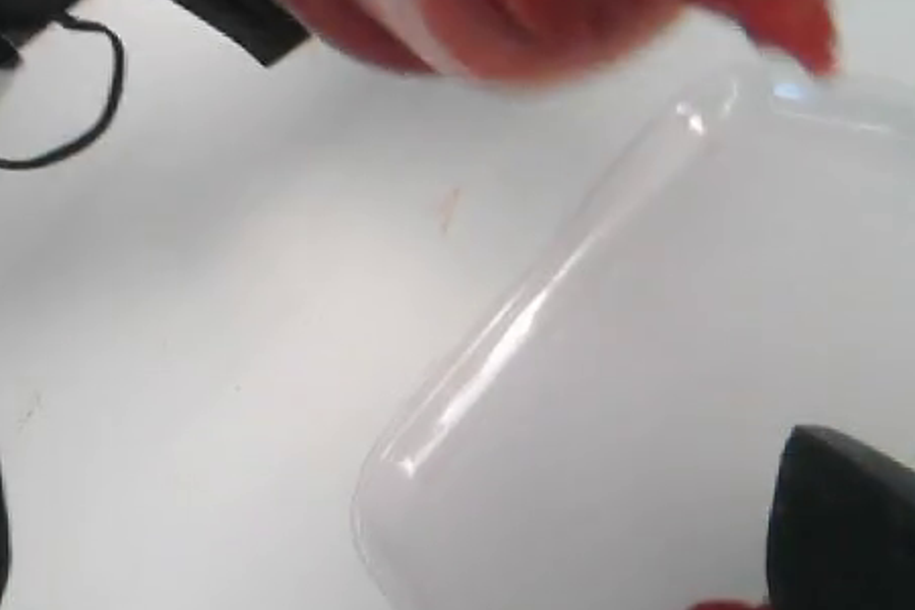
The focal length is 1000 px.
Measured from the fingertips, the tray located at <617, 352> is nineteen centimetres away.
